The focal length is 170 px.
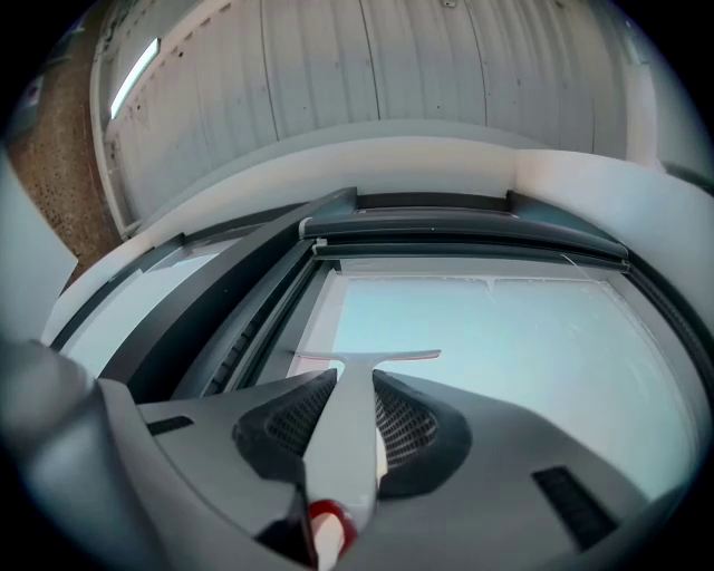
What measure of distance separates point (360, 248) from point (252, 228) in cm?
107.8

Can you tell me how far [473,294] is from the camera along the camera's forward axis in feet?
0.799

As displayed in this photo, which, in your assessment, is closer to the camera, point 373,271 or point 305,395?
point 305,395

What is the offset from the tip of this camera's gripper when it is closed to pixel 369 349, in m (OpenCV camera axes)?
(0.025, 0.020, 0.088)

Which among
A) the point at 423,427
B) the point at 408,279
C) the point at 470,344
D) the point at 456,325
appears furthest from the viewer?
the point at 408,279

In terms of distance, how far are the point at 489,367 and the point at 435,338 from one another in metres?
0.072

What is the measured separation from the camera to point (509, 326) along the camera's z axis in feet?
0.605

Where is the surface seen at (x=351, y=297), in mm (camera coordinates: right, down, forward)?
(-5, 15, 274)

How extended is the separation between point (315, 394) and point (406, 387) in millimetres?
52

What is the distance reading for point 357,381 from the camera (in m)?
0.102

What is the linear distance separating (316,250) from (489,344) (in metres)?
0.268

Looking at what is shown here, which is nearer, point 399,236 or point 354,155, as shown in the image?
point 399,236

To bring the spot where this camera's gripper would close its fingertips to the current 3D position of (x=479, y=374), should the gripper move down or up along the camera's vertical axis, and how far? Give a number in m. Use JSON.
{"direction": "down", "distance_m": 0.041}

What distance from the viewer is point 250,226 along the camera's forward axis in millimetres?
1021

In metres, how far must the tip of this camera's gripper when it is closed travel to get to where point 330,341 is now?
0.106

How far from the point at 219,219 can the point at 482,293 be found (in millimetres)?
1671

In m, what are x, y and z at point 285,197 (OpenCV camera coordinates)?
(-0.438, -0.568, 0.942)

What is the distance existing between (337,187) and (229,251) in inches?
33.43

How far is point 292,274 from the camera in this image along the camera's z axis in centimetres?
19.7

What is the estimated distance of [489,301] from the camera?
8.90 inches

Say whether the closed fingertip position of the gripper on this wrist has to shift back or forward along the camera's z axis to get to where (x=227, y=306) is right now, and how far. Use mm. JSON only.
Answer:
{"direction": "forward", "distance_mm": 31}

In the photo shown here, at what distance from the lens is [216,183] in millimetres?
922

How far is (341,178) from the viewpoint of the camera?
0.834 meters

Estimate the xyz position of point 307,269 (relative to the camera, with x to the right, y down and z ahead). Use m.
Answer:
(-0.066, -0.026, 0.227)

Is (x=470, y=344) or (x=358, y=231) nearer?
(x=470, y=344)

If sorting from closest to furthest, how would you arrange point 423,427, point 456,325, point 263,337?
1. point 423,427
2. point 263,337
3. point 456,325

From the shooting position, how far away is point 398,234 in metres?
0.234
